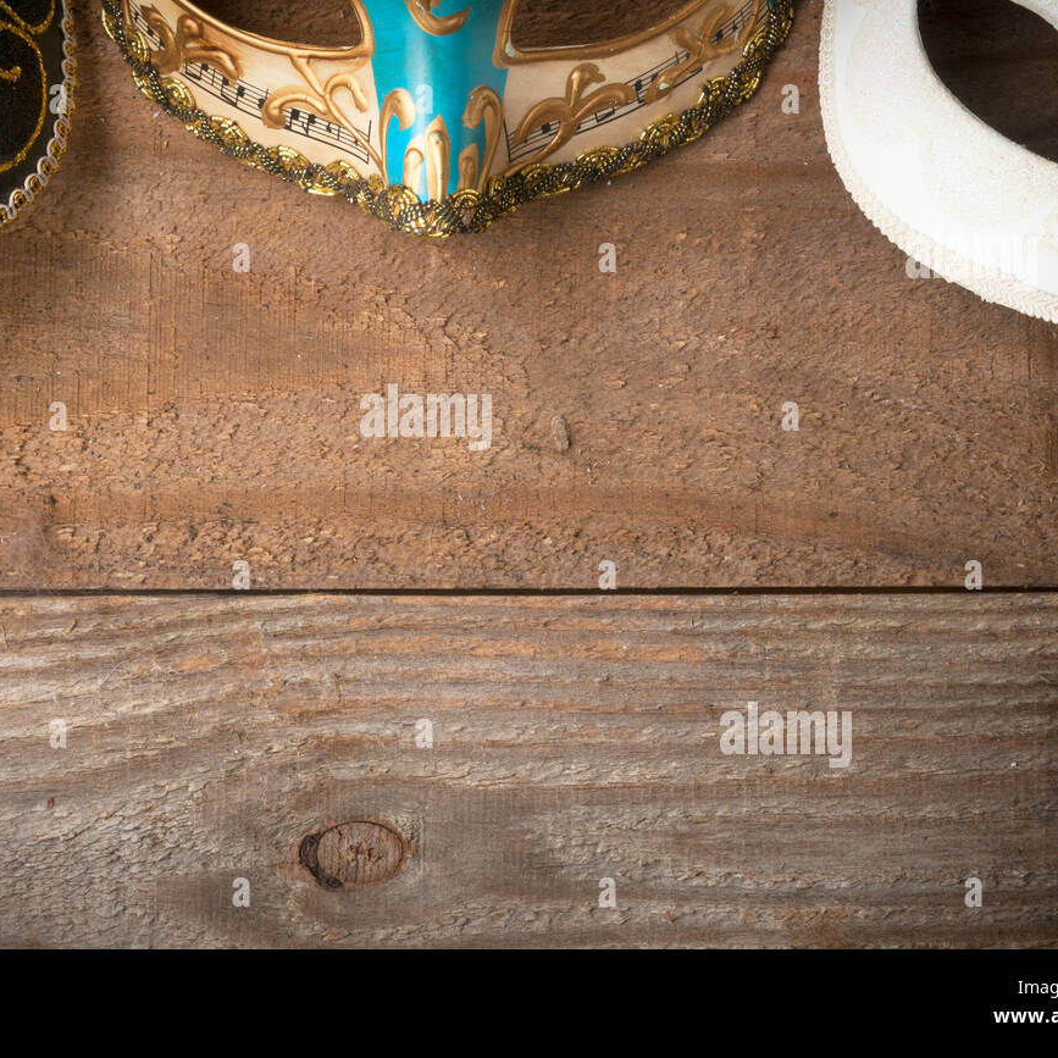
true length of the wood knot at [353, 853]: 2.4 centimetres.
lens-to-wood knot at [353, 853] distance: 34.5 centimetres.
